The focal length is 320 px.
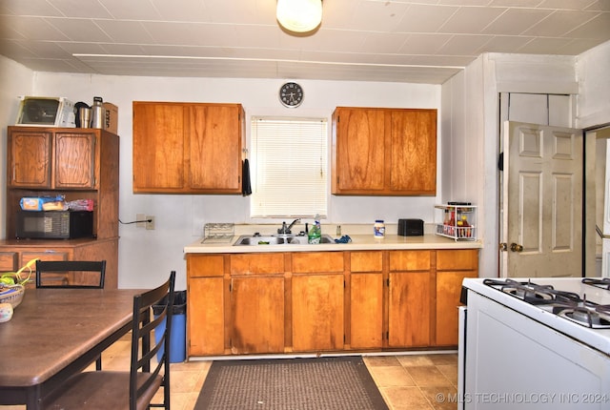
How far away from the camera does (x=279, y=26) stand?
7.71ft

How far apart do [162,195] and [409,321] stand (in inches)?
105

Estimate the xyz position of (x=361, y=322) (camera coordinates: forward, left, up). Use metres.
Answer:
(2.69, -0.48, -1.00)

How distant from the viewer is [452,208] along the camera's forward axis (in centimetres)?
301

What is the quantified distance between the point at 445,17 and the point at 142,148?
8.81 feet

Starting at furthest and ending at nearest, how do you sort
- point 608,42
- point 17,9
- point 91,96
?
point 91,96 > point 608,42 > point 17,9

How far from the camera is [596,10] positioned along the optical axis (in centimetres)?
213

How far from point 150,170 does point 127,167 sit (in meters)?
0.53

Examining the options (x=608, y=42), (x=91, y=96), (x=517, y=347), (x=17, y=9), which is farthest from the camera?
(x=91, y=96)

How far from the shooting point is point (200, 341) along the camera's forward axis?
258 centimetres

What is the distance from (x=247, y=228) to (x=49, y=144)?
190cm

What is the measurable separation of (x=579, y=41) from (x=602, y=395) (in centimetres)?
283

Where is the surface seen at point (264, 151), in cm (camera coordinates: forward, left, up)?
(336, 43, 57)

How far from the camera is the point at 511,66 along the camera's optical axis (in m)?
2.78

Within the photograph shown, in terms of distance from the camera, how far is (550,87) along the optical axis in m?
2.79

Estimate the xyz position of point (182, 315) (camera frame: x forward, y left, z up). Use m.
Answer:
(2.63, 1.02, -0.92)

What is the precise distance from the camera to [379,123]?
3.04 meters

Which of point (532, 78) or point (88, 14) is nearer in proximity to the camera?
point (88, 14)

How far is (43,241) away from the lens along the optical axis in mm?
2701

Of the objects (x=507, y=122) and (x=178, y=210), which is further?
(x=178, y=210)

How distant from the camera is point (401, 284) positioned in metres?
2.73

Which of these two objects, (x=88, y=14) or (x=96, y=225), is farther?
(x=96, y=225)

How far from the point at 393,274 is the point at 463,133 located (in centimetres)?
154
